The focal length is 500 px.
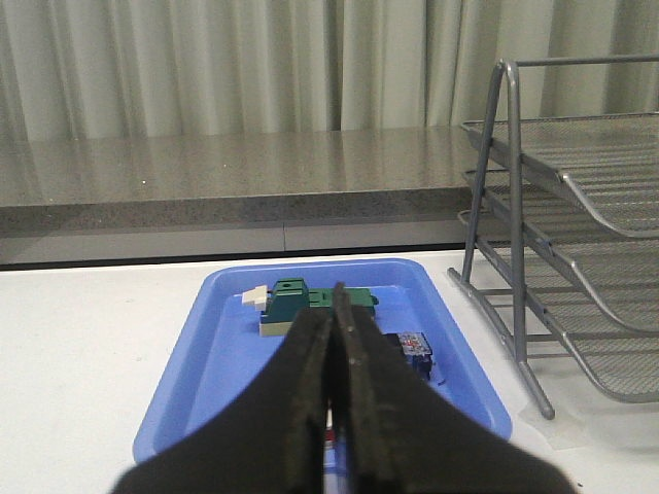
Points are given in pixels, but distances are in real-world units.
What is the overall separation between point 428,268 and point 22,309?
507 millimetres

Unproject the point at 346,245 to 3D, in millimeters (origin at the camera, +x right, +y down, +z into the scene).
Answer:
(23, 31, 730)

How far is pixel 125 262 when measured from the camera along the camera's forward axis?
0.731 meters

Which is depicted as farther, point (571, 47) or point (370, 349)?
point (571, 47)

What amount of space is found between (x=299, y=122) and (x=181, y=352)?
32.21 inches

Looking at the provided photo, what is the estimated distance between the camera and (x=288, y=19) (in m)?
1.121

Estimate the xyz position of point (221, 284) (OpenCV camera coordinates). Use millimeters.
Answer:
(-130, 72, 603)

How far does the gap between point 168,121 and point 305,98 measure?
1.074 feet

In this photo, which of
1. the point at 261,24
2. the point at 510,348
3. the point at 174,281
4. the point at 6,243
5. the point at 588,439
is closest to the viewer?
the point at 588,439

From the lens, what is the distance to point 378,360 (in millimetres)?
86

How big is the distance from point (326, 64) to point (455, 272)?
2.157ft

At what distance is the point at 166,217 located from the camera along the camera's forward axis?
2.309ft

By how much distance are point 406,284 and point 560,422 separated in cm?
24.3

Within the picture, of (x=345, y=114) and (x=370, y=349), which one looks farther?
(x=345, y=114)

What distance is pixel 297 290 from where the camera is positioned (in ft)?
1.700

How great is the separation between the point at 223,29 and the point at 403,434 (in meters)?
1.167

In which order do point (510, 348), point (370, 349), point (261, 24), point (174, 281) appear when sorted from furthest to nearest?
point (261, 24), point (174, 281), point (510, 348), point (370, 349)

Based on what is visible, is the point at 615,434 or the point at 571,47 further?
the point at 571,47

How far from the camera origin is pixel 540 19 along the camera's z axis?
1092 mm

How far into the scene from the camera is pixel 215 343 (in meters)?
0.515

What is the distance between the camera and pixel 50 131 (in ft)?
3.884

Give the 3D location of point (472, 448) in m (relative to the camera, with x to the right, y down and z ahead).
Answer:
(0.017, 0.028, 0.063)

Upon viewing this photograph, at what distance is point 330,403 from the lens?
0.110 metres
